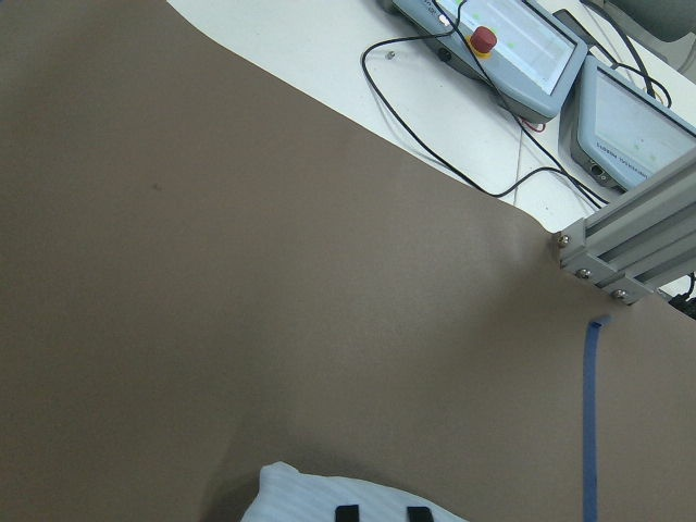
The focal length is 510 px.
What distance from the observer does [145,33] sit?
0.291 m

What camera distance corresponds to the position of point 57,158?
0.772 feet

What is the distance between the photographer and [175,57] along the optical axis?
0.293 m

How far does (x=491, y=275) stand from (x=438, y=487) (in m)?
0.136

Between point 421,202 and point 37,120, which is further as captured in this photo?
point 421,202

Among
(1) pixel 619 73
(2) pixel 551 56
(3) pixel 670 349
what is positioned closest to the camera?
(3) pixel 670 349

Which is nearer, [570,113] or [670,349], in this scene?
[670,349]

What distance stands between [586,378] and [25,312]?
0.304 m

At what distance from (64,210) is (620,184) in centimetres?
59.9

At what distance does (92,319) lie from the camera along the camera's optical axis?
210mm

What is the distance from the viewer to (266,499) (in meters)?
0.188

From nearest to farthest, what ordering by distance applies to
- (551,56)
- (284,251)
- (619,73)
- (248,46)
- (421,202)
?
(284,251) < (421,202) < (248,46) < (551,56) < (619,73)

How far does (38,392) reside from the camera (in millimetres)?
190

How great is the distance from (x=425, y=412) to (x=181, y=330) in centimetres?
12.6

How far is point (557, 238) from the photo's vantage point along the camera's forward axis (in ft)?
1.169

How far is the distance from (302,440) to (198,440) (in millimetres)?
45

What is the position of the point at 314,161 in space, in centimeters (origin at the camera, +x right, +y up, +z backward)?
(-2.0, 6.1, -30.2)

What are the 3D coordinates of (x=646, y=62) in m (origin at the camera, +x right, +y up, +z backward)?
(0.514, 0.348, -0.868)

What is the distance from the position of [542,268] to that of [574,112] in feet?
1.331

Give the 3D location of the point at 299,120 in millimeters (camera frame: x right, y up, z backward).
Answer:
(-30, 89, -312)

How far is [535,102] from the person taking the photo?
59.3cm

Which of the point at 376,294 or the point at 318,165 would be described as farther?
the point at 318,165

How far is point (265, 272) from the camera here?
254mm
